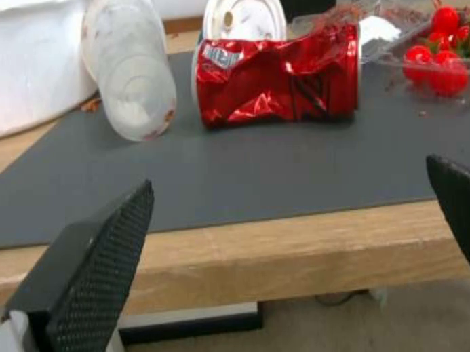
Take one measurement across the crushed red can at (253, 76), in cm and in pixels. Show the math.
Real size ~ 12.8 cm
Edges: (192, 81), (358, 70)
Size in the image = sqrt((358 - 192)**2 + (81 - 70)**2) = 166 px
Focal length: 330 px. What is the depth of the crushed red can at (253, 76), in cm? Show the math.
Distance from the camera = focal length * real size / size in the image = 330 * 12.8 / 166 = 25.4 cm
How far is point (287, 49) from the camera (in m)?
0.26
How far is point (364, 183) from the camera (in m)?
0.20
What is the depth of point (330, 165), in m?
0.22
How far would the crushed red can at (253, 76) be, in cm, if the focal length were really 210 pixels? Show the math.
Distance from the camera = focal length * real size / size in the image = 210 * 12.8 / 166 = 16.2 cm
